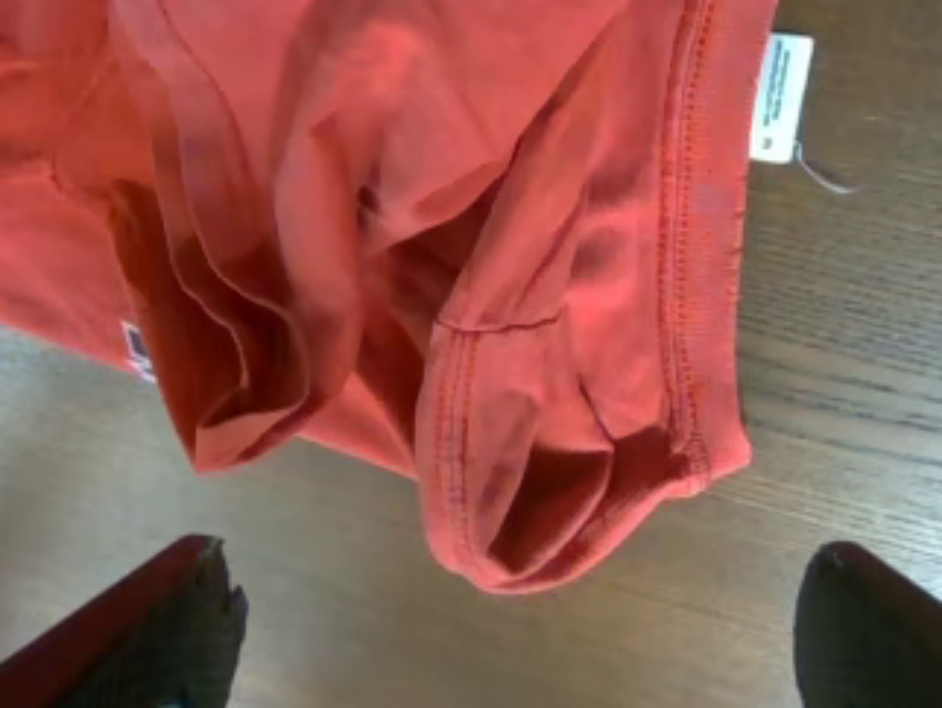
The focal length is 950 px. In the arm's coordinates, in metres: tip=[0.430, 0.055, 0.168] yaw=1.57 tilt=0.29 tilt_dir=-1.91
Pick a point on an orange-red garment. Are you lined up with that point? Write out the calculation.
Orange-red garment: at (194, 27)
Spot straight below the gripper: (698, 167)
Gap right in the picture ~ -0.126 m
Gap up in the picture ~ 0.036 m
Picture right, in the arm's axes = (cos(yaw), sin(yaw)) = (cos(1.57), sin(1.57)) = (0.001, 1.000)
Picture up, in the arm's axes = (-sin(yaw), cos(yaw)) = (-1.000, 0.001)
Move = gap right * picture right + gap up * picture up = -0.126 * (0.001, 1.000) + 0.036 * (-1.000, 0.001) = (-0.036, -0.126) m
Target = tip + move = (0.430, 0.055) + (-0.036, -0.126) = (0.394, -0.071) m
Length of the move = sqrt((-0.036)**2 + (-0.126)**2) = 0.131 m
Lined up (within 0.02 m)? 0.131 >= 0.02, so no
